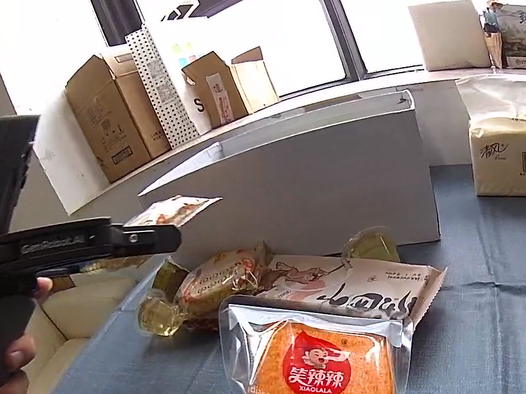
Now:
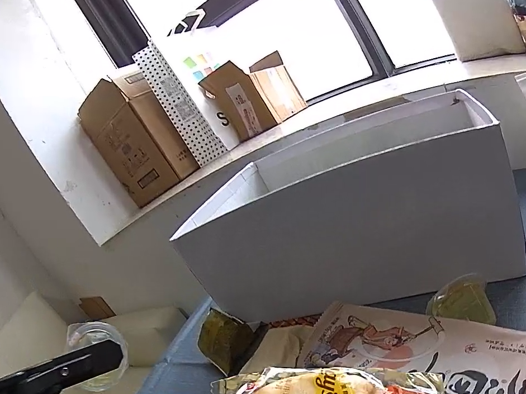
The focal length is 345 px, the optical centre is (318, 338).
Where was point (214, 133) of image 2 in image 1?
[189, 118]
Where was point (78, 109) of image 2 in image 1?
[66, 82]
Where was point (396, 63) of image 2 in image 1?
[369, 68]
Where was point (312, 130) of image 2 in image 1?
[275, 118]
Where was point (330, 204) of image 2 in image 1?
[272, 169]
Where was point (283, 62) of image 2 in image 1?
[263, 57]
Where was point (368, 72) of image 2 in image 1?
[341, 75]
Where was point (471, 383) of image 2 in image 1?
[369, 301]
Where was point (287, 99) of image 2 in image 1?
[261, 93]
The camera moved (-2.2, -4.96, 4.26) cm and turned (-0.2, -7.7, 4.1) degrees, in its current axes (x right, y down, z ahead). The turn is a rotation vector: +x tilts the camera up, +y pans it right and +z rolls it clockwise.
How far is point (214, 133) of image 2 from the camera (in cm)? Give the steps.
In image 1: (189, 118)
Lens distortion: too large to triangulate
Depth ≈ 72.0 cm
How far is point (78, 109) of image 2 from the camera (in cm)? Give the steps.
In image 1: (66, 82)
Lens distortion: too large to triangulate
Depth ≈ 64.0 cm
